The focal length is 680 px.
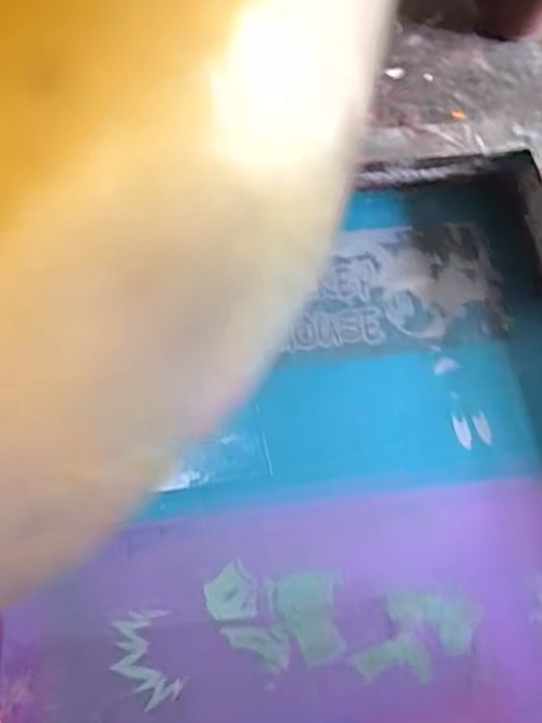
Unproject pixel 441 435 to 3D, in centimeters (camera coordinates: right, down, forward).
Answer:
(11.2, 4.8, 46.4)

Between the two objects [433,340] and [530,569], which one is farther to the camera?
[433,340]

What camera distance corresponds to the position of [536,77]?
0.584m

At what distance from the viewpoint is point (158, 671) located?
0.393 metres

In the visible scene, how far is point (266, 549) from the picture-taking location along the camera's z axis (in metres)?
0.423

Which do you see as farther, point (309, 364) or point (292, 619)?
point (309, 364)

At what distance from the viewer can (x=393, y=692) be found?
406 millimetres

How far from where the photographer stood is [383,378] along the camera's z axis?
0.470 meters

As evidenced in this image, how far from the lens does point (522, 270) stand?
49.7 cm

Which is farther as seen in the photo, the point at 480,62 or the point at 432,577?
the point at 480,62

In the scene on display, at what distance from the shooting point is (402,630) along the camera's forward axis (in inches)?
16.42

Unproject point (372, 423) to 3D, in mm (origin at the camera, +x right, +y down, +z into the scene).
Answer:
(66, 40, 460)

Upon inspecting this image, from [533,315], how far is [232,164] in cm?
39.9

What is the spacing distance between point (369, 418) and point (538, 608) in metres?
0.148

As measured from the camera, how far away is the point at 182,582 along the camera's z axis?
0.409 meters

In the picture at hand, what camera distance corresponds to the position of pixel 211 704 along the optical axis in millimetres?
390

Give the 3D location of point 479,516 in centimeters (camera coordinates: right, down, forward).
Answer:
(13.1, 9.6, 44.5)

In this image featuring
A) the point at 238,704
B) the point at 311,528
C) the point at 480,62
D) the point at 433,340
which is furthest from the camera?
the point at 480,62

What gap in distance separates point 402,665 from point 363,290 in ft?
0.787

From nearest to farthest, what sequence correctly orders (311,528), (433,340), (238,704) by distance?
(238,704) → (311,528) → (433,340)

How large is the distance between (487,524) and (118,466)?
0.234 meters

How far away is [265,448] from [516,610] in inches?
6.98

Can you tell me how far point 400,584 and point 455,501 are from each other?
0.210ft
